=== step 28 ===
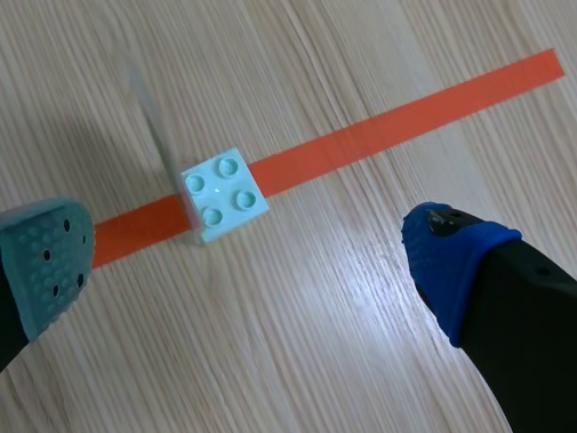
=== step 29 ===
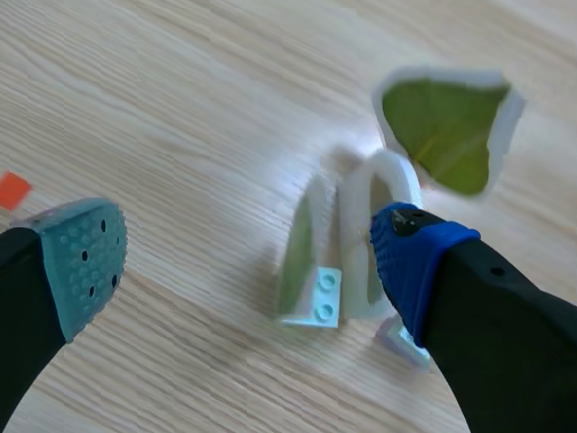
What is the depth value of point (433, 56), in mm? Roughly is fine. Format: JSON {"answer_mm": 343}
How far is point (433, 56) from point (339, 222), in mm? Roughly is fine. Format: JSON {"answer_mm": 157}
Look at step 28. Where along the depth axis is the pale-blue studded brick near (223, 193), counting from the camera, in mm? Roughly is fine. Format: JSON {"answer_mm": 199}
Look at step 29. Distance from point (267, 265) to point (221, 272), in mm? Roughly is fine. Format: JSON {"answer_mm": 30}
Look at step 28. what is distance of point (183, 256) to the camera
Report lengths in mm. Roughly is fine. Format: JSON {"answer_mm": 228}
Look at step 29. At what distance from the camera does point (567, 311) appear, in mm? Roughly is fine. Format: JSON {"answer_mm": 73}
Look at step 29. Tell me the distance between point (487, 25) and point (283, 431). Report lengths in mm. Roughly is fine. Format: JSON {"answer_mm": 339}
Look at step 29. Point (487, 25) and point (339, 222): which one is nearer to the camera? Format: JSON {"answer": "point (339, 222)"}
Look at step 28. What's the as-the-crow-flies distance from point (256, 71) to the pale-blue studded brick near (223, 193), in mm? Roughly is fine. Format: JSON {"answer_mm": 87}
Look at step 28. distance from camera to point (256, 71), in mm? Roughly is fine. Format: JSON {"answer_mm": 247}
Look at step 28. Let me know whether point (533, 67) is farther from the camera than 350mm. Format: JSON {"answer": false}
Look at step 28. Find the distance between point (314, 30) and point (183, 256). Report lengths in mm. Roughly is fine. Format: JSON {"answer_mm": 149}
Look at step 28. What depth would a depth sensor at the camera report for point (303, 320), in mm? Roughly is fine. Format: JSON {"answer_mm": 234}
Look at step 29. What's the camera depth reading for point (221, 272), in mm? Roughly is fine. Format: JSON {"answer_mm": 280}
